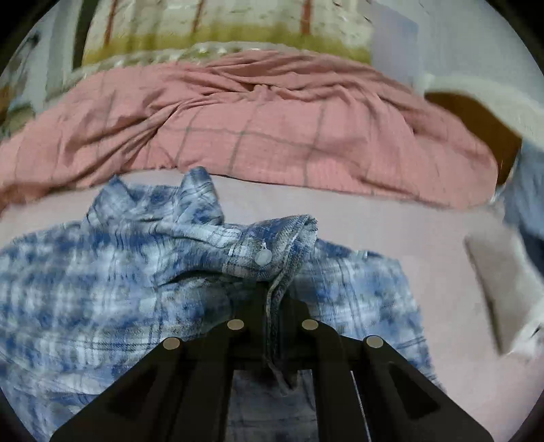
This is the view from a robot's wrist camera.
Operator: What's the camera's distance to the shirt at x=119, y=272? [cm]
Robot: 16.3
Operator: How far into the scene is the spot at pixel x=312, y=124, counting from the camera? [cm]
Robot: 29.8
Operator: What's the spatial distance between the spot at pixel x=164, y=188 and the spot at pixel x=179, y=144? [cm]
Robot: 9.5
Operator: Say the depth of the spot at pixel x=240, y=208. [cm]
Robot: 26.7
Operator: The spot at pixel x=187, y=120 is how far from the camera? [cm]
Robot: 32.5
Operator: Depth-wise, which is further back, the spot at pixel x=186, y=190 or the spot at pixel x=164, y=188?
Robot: spot at pixel x=164, y=188
